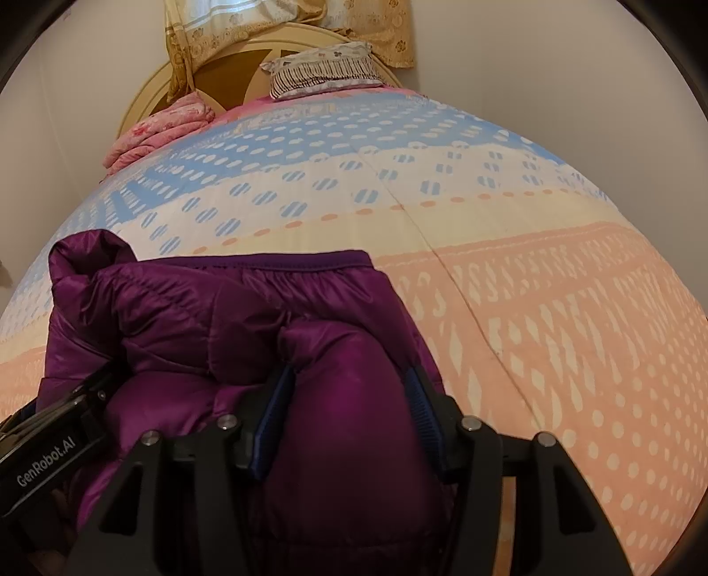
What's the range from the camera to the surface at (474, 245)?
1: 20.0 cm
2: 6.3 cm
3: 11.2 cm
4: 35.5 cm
1
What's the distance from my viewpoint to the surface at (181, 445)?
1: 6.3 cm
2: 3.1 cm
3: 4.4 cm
1
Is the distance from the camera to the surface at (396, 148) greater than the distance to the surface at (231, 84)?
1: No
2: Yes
1
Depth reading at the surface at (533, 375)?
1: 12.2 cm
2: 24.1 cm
1
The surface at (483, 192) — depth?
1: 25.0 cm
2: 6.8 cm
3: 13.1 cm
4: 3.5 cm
1
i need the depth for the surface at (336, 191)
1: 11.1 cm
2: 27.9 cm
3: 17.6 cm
2
